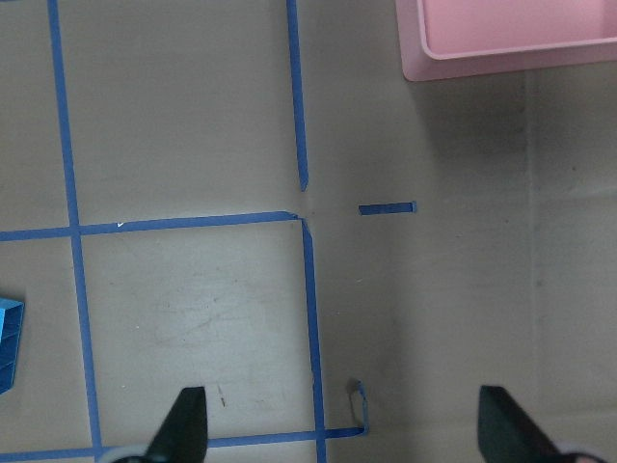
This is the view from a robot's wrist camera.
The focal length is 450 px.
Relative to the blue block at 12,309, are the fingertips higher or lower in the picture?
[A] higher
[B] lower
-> B
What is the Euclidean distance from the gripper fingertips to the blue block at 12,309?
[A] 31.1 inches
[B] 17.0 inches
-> B
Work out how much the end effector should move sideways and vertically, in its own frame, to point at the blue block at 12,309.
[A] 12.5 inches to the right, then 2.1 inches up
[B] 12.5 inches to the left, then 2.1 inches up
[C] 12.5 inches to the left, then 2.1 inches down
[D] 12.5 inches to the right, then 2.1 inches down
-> C
